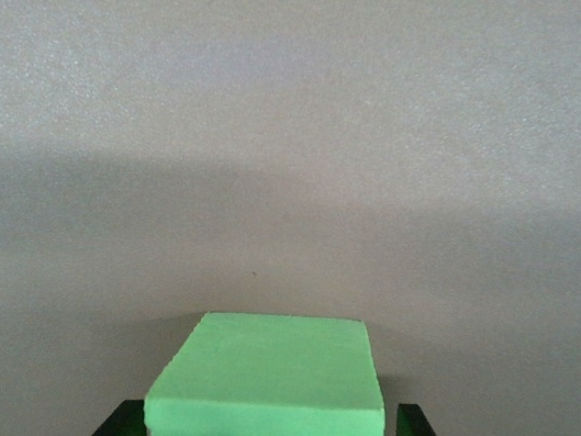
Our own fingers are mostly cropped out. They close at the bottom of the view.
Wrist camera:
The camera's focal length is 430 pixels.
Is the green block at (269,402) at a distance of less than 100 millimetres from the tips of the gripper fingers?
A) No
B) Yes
B
